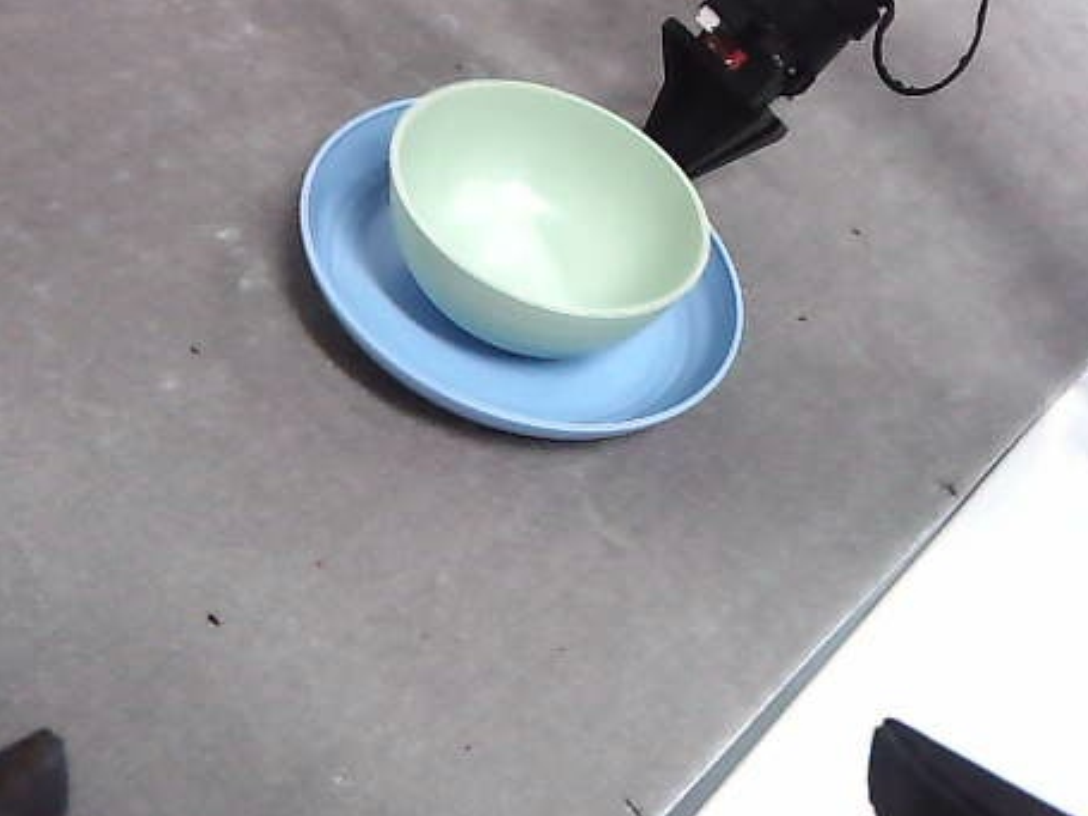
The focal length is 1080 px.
What's the z-distance of the bowl from the camera? A rough figure will do. Tell me briefly.
Seen from the camera, the bowl lies at a depth of 51 cm.
Does a 7 cm opening suffice to grasp the bowl across its width? Answer yes or no.
no
